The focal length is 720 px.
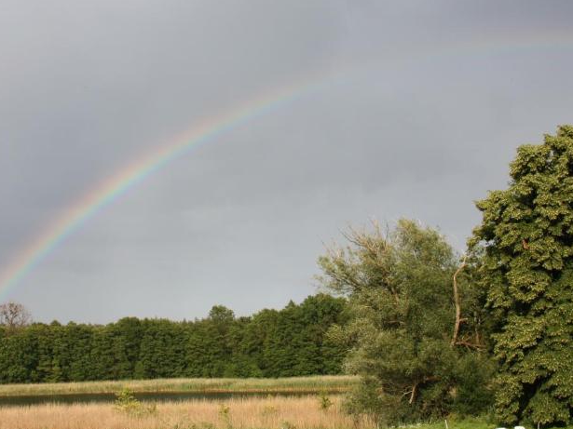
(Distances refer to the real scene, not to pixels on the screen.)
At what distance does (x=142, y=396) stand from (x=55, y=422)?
3033 cm

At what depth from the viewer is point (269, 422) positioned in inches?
1365

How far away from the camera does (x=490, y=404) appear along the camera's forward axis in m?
37.2

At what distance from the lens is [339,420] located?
121ft

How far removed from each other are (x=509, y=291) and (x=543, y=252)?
2529mm

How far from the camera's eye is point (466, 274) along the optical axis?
4087 cm

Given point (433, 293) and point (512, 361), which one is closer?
point (512, 361)

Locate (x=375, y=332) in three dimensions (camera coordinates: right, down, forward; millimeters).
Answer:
(4635, 6144, 37979)

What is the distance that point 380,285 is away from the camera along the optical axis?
133 feet

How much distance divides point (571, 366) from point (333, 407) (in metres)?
12.9

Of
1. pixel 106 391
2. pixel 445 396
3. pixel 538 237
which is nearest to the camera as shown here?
pixel 538 237

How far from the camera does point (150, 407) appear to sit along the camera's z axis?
119 ft

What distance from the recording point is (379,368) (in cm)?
3718

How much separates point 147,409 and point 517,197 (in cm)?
2035

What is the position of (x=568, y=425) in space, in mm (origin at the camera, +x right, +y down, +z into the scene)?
(11836, 8870, 31051)

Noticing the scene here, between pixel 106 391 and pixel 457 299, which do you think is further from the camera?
pixel 106 391

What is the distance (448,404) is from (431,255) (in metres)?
8.00

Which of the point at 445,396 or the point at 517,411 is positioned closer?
the point at 517,411

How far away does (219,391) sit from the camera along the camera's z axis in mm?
74833

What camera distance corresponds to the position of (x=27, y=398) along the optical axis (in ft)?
214

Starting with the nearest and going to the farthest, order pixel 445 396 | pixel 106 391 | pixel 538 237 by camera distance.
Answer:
pixel 538 237 → pixel 445 396 → pixel 106 391

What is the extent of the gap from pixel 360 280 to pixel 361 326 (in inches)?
126

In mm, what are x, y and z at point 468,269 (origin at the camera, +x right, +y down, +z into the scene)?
(10134, 3062, 40893)
